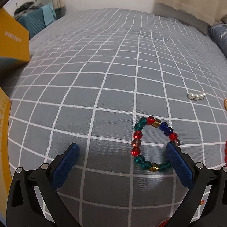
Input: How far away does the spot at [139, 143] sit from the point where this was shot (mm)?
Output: 108
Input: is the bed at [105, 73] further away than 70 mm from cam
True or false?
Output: True.
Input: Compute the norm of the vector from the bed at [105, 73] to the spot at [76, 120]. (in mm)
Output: 97
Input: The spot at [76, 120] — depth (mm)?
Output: 126
